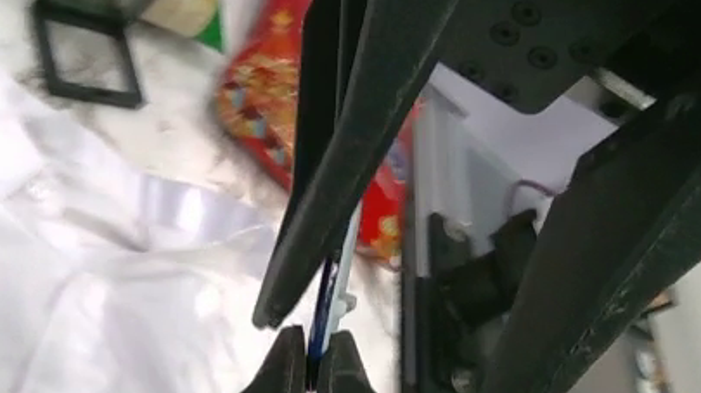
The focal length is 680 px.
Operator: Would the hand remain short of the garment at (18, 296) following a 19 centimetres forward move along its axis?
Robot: no
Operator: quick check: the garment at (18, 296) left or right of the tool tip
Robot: left
